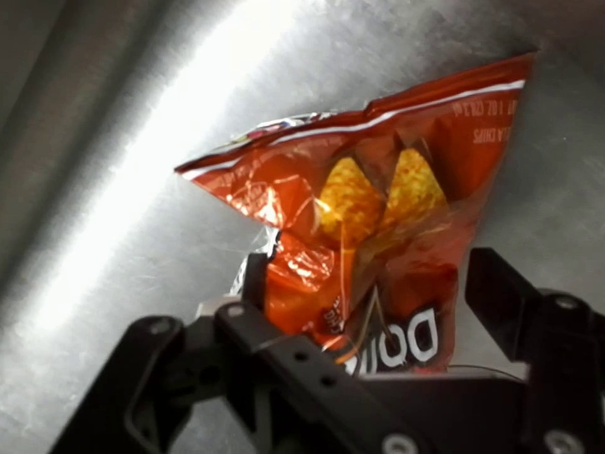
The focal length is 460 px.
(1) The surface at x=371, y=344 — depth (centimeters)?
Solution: It's about 17.3 cm away.
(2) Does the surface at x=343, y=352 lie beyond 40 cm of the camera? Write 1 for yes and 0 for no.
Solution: 0
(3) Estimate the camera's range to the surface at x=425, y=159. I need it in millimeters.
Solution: The camera is 157 mm from the surface at x=425, y=159.
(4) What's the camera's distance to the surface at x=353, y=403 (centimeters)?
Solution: I'd estimate 7.9 cm.
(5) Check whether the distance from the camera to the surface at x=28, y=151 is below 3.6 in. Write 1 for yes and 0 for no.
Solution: 0
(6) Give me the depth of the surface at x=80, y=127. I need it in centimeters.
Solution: 21.4 cm.
